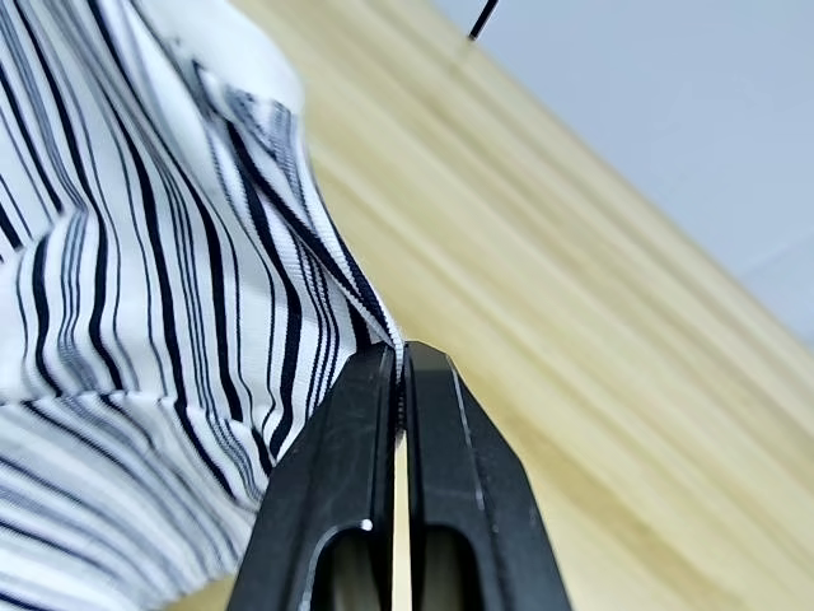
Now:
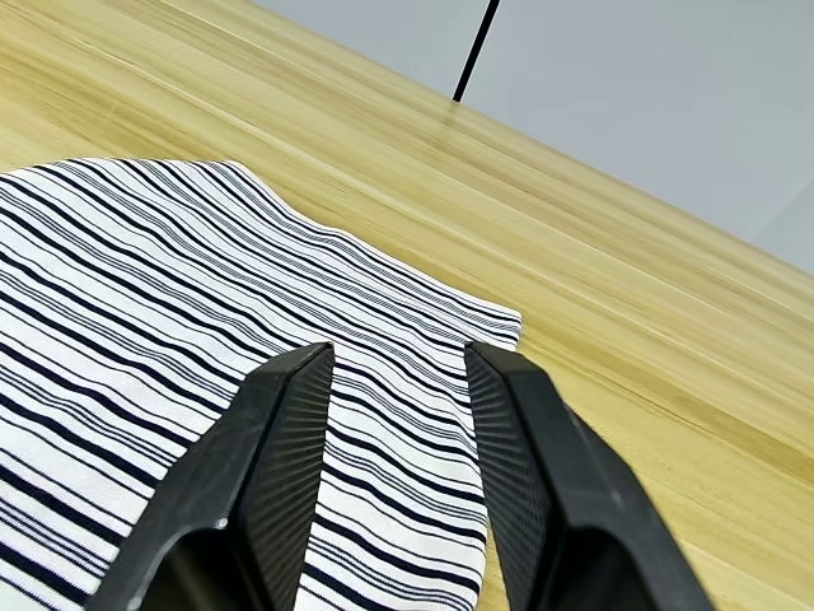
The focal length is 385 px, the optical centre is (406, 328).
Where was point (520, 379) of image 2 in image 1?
on the gripper
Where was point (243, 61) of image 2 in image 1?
out of view
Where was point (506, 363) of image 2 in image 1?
on the gripper
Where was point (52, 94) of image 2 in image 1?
out of view
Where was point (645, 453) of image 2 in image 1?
hidden
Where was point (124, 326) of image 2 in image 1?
out of view
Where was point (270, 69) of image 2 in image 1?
out of view
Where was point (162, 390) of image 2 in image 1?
out of view
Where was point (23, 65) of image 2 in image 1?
out of view
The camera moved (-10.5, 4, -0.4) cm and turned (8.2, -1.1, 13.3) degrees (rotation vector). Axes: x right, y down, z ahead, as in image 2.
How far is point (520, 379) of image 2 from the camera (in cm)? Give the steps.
In image 1: it moves with the camera, so can't triangulate
Depth by eye ~ 7.2 cm
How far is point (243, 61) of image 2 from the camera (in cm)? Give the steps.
In image 1: out of view, so can't triangulate
Depth by eye ~ 48.9 cm
